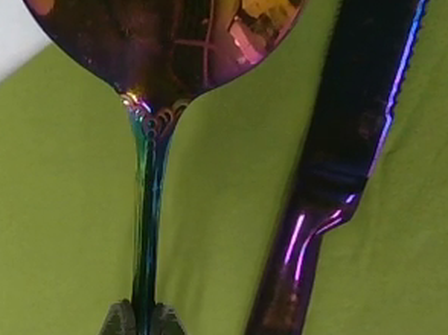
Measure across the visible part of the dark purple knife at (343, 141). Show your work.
Physical size ≈ 1.9 cm
Edge pixels: (308, 131), (378, 152)
Size in the image = √((378 - 308)² + (152 - 131)²) = 73 px
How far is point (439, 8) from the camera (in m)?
0.136
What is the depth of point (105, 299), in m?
0.209
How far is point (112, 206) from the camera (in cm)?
18.9
